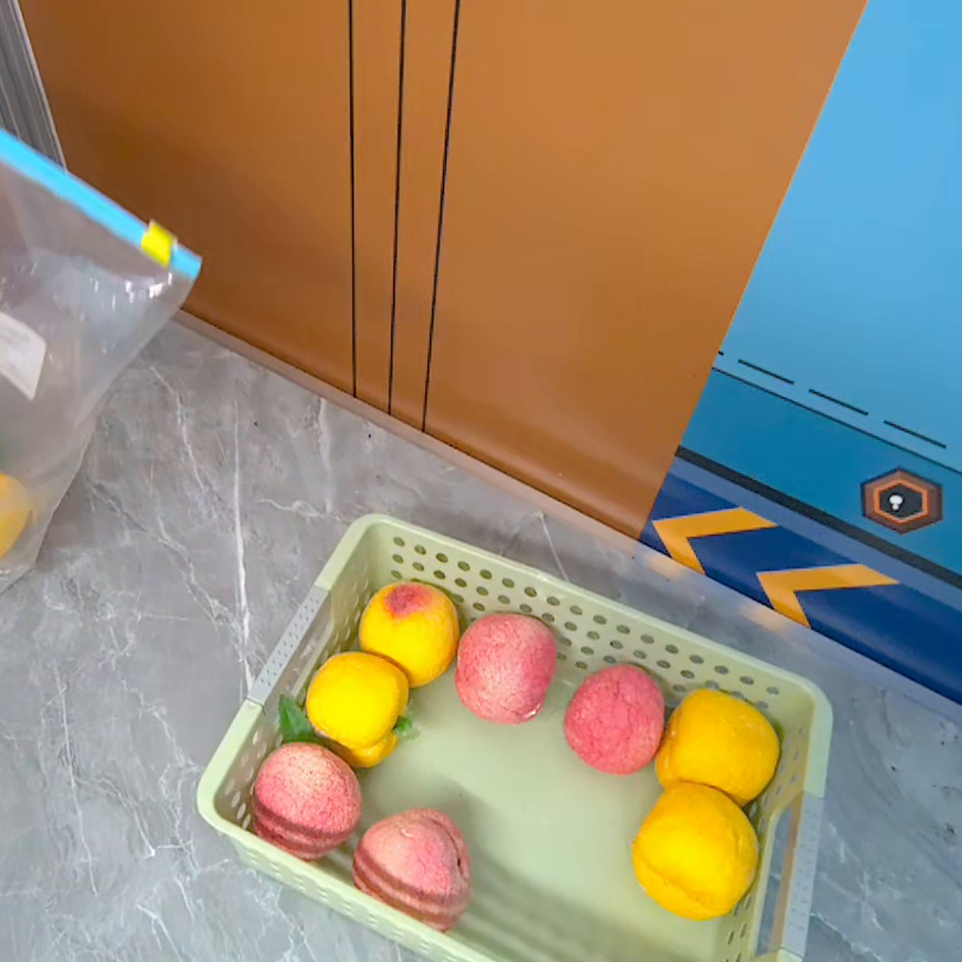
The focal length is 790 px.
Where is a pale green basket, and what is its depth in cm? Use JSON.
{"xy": [564, 939], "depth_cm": 44.4}
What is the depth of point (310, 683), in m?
0.483
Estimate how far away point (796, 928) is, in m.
0.375
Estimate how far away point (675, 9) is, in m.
0.388
